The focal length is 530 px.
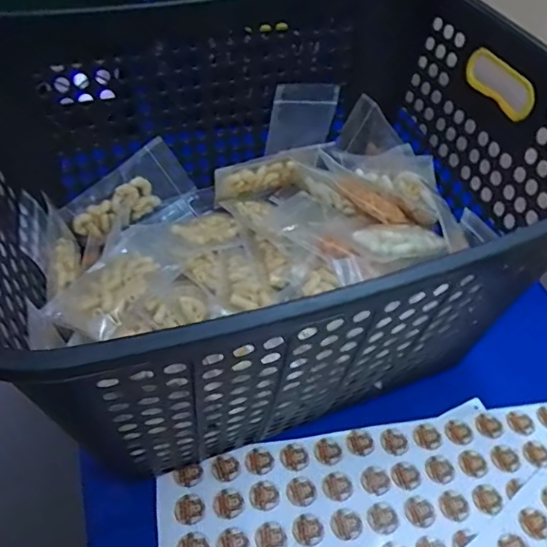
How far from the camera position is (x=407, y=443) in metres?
0.607

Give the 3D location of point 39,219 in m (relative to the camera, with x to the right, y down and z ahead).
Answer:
(-0.271, -0.062, 0.617)

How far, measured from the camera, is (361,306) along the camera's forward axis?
0.360 meters

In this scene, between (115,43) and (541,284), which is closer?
(115,43)

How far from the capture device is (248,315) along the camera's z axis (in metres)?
0.314

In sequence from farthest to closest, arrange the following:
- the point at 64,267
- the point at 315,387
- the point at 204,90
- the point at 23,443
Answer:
the point at 23,443, the point at 204,90, the point at 64,267, the point at 315,387

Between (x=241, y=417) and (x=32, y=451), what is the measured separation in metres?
1.040

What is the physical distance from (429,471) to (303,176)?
411 millimetres

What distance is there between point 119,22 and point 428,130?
0.396m

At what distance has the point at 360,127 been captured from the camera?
77.1 centimetres

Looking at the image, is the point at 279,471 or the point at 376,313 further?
the point at 279,471

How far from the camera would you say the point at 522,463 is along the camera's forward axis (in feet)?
1.957

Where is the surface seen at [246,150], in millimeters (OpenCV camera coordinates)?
(-37, -169, 730)

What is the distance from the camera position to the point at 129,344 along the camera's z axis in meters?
0.292

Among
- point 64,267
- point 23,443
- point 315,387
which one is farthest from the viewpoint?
point 23,443

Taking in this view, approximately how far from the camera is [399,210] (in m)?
0.654

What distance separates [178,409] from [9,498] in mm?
1110

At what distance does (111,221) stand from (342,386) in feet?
1.255

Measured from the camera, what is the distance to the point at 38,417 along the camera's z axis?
1.290m

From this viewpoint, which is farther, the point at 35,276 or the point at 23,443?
the point at 23,443

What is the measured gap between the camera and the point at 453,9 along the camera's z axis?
24.36 inches

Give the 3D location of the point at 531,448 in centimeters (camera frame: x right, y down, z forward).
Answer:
(29.5, 20.0, 60.9)

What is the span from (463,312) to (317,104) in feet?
1.263
